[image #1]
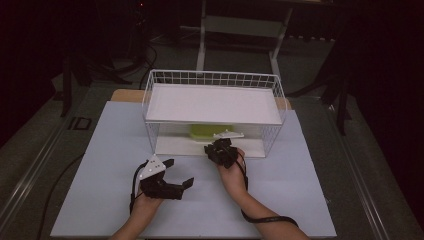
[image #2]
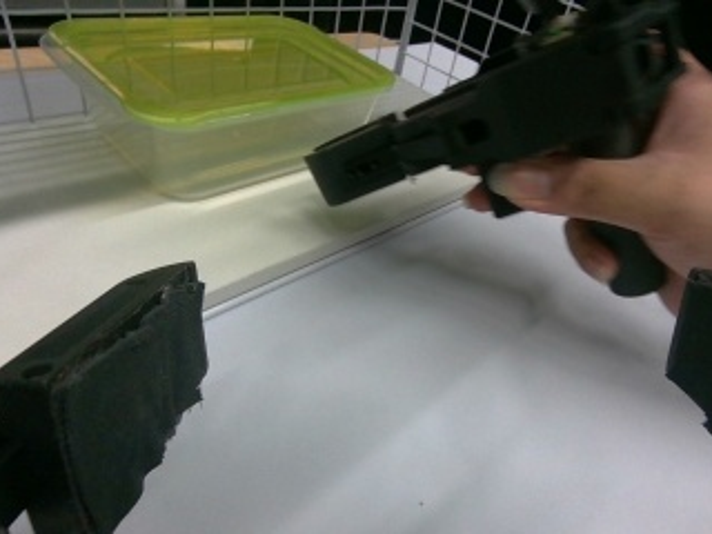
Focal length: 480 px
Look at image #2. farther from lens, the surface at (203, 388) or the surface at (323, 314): the surface at (323, 314)
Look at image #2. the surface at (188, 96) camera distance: 31 cm
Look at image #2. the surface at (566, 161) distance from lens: 17 cm
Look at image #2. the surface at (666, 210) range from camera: 16 cm
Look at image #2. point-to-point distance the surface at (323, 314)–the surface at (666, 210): 14 cm
